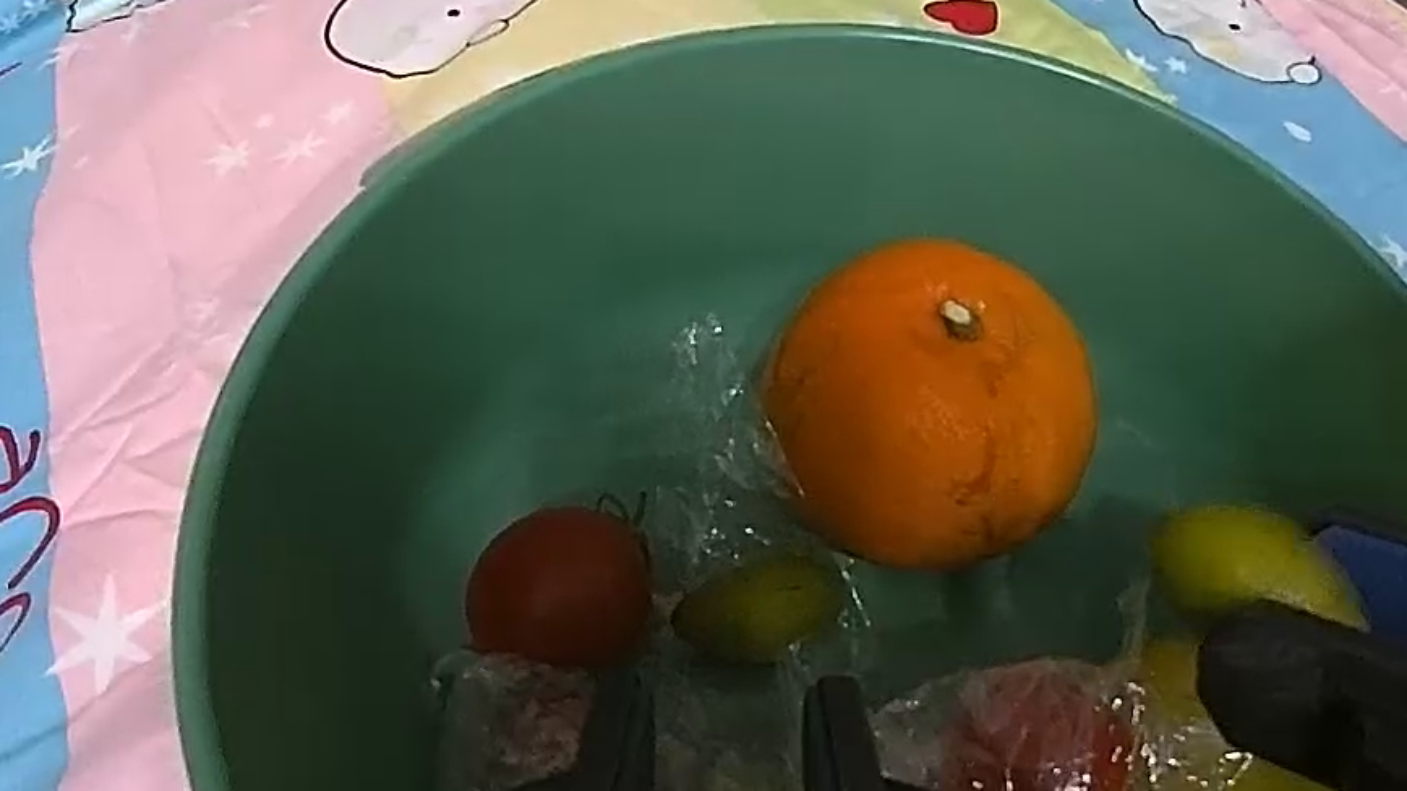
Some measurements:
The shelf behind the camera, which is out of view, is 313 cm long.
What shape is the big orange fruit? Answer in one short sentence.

The big orange fruit is round, like a ball.

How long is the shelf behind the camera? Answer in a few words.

313 cm long

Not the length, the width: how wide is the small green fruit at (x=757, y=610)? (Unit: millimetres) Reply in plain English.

It measures about 19 mm.

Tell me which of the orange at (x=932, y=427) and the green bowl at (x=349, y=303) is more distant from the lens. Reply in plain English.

Probably the orange.

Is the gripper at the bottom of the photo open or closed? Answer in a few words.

It is open.

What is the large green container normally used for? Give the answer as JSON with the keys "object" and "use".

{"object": "large green container", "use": "holding or washing things"}

